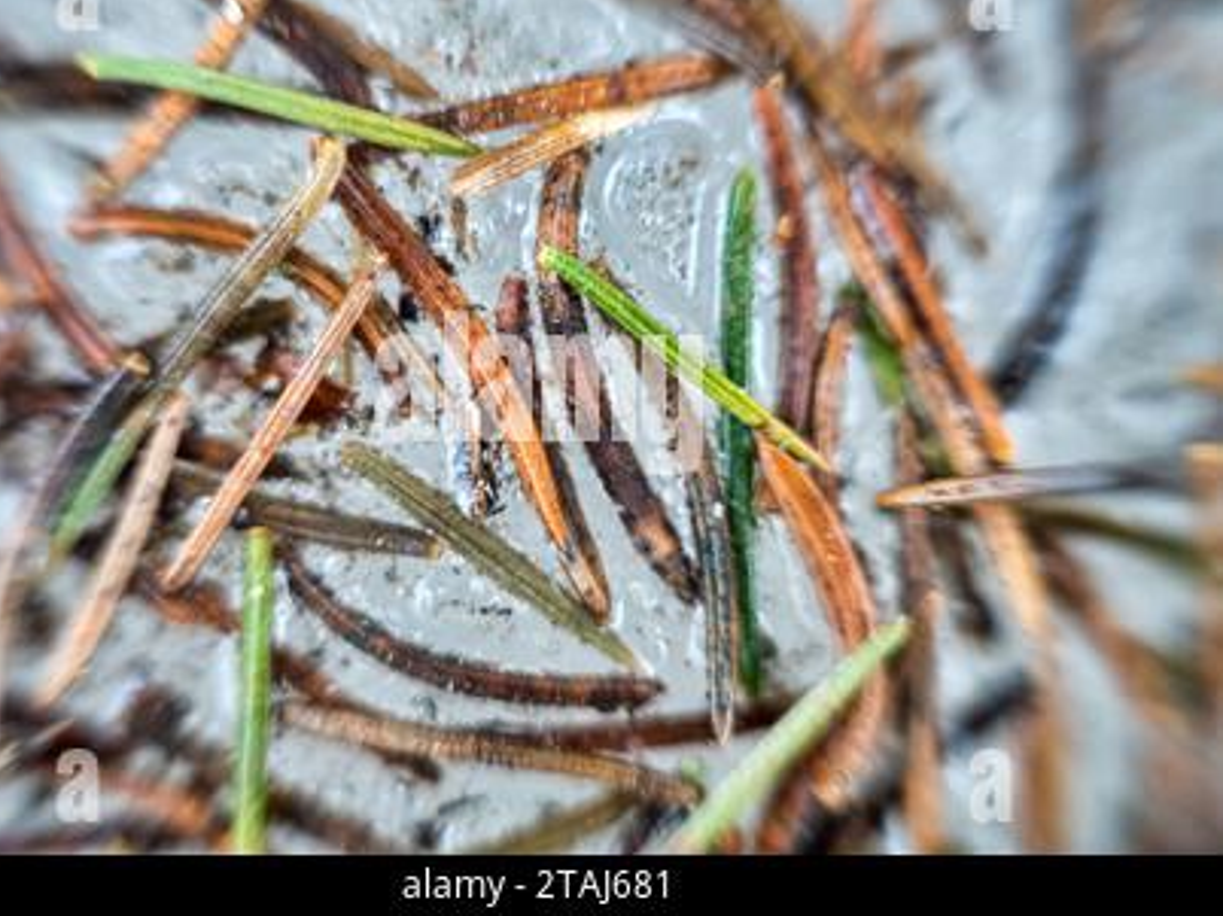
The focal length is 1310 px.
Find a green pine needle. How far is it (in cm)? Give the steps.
Position in the image: (731, 427)
Edges: (737, 178), (749, 695)
Apparent span = sqrt((749 - 737)^2 + (695 - 178)^2) = 517 px
True span ≈ 1.5 cm
Depth = focal length * true span / apparent span = 1310 * 1.5 / 517 = 3.8 cm
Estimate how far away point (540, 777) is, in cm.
3.8
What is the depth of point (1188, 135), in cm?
3.8
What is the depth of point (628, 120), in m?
0.038
